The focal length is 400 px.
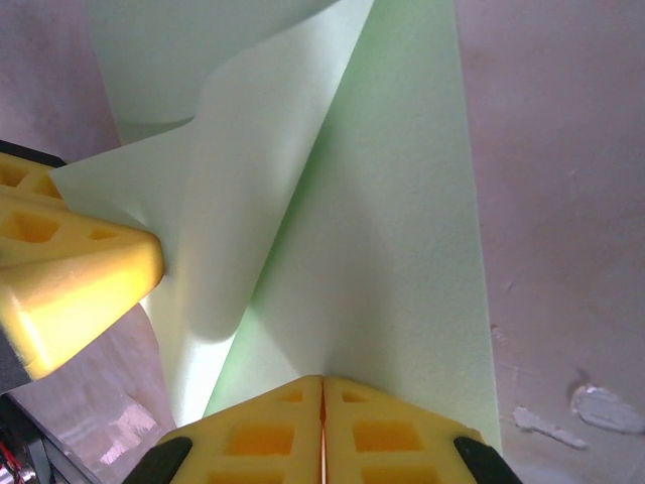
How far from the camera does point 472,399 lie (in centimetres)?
7.1

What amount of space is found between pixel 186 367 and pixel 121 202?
0.052 m

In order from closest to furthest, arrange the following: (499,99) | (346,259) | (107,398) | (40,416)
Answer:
1. (499,99)
2. (346,259)
3. (107,398)
4. (40,416)

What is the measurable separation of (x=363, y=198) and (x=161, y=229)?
0.057 m

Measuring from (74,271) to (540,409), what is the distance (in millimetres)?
95

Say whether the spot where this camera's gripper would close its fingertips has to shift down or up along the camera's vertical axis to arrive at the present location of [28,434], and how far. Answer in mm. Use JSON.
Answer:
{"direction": "down", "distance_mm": 109}

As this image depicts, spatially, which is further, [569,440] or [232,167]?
[232,167]

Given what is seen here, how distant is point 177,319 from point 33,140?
108 mm

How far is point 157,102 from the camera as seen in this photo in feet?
0.336

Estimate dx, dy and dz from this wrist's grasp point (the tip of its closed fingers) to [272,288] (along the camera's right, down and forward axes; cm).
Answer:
(-1.2, -2.5, 0.1)

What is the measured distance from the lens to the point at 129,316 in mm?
148

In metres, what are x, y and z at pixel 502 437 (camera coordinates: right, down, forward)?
(0.032, 0.034, 0.070)

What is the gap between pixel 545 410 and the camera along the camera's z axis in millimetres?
64

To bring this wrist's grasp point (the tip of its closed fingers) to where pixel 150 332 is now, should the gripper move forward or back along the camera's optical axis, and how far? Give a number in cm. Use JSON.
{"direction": "forward", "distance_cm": 4.7}

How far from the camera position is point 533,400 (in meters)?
0.064

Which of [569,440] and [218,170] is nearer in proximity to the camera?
[569,440]

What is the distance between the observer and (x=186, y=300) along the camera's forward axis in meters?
0.106

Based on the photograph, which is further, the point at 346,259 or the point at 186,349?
the point at 186,349

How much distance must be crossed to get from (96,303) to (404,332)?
0.235 feet

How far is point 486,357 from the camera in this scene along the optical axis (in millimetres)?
67

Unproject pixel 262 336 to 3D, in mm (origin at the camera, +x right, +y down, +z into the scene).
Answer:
(-15, 23, 102)

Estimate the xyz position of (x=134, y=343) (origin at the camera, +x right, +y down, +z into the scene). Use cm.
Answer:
(-7.2, 3.7, 15.1)

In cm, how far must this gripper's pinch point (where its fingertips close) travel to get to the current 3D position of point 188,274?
4.6

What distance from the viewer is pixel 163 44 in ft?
0.311

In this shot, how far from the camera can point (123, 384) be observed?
0.555 feet

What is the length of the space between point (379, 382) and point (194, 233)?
5.6cm

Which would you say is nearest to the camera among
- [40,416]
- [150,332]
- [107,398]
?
[150,332]
